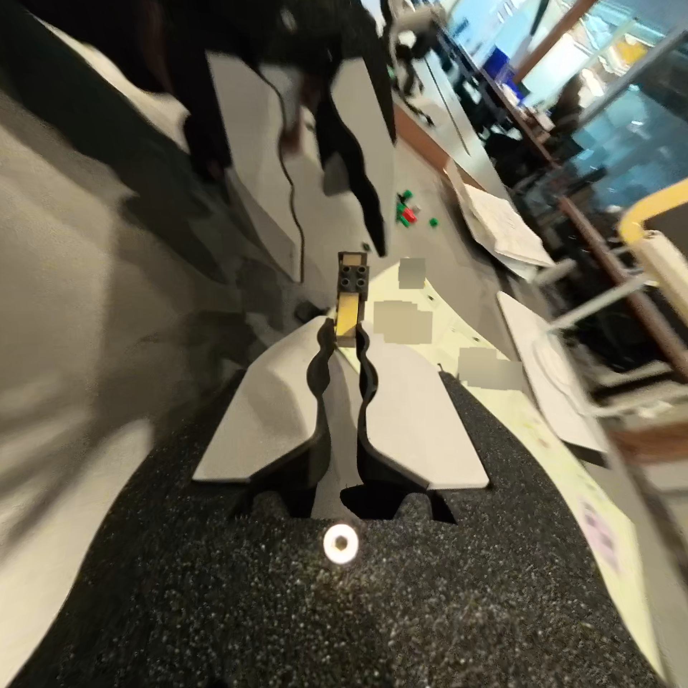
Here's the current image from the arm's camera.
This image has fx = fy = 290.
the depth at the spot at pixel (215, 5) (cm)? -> 11.1 cm
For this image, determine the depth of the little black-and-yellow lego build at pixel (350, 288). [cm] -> 14.8 cm
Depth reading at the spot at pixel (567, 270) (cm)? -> 213.2 cm
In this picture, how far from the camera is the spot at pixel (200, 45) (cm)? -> 11.3 cm
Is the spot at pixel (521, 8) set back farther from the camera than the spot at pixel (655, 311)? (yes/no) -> yes
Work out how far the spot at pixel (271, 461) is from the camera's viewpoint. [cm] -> 6.7 cm
